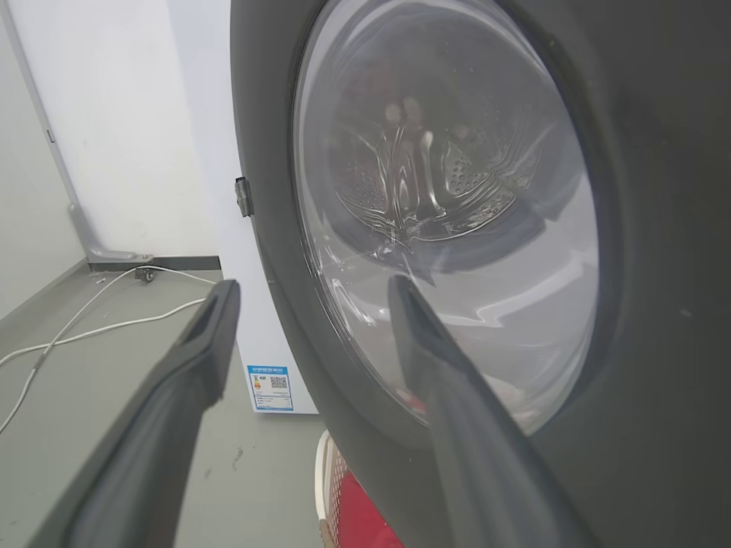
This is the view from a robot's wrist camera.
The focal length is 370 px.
Query: what is distance between the spot at [127, 166] and the spot at [213, 269]
Report lengths in centimetres.
Result: Estimated: 40.0 cm.
Query: From the camera, how far is the spot at [132, 155] (centimetres)?
Result: 101.0 cm or so.
Query: What's the range from the camera to the spot at [43, 316] (centimetres)?
Result: It's roughly 99.2 cm from the lens.
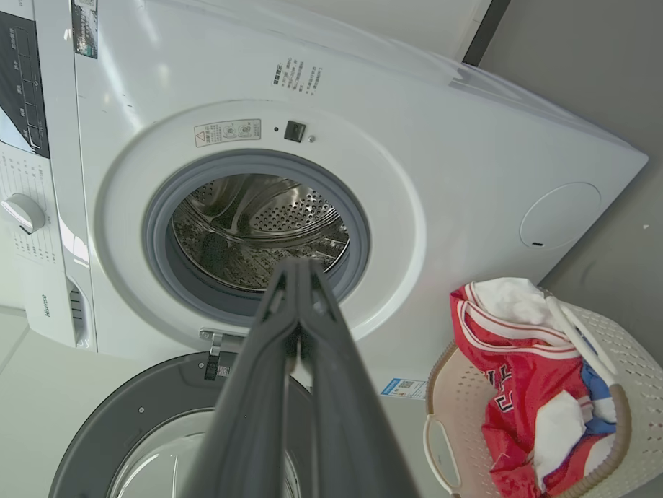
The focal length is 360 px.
Query: what is distance between the spot at [19, 357] and the spot at [67, 475]
Report lengths in centimetres.
Result: Estimated: 106.6 cm.
Query: From the camera, how far is the spot at [19, 357] (centimetres)?
Result: 120.0 cm or so.
Query: What's the range from the camera to the spot at [67, 475] (centimetres)?
Result: It's roughly 48.0 cm from the lens.
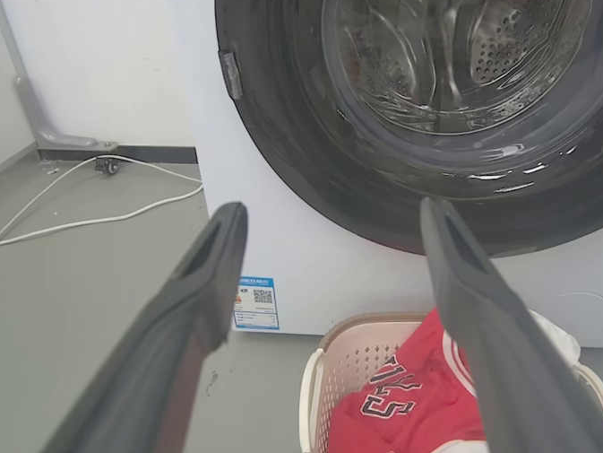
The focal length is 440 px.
Query: what is distance between the spot at [380, 129] and the spot at [249, 185]
Report lengths in centimetres.
Result: Estimated: 17.4 cm.
Query: From the camera, how far is the spot at [582, 111] (centimetres)?
Result: 43.2 cm or so.
Query: What's the range from the camera to the spot at [138, 225] (centimetres)?
Result: It's roughly 104.4 cm from the lens.
